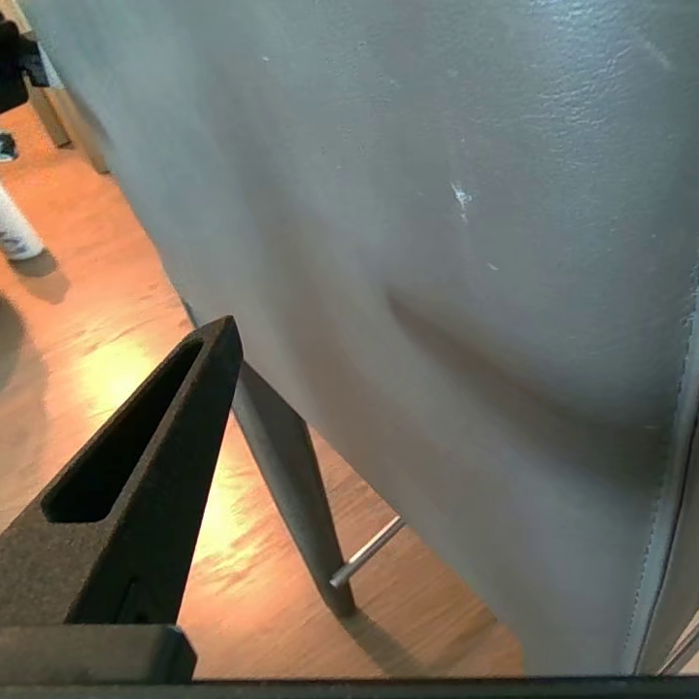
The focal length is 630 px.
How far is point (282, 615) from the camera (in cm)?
77.8
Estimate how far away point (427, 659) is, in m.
0.725
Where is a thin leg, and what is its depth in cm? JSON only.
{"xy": [272, 425], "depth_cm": 52.2}
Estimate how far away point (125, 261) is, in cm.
138.9
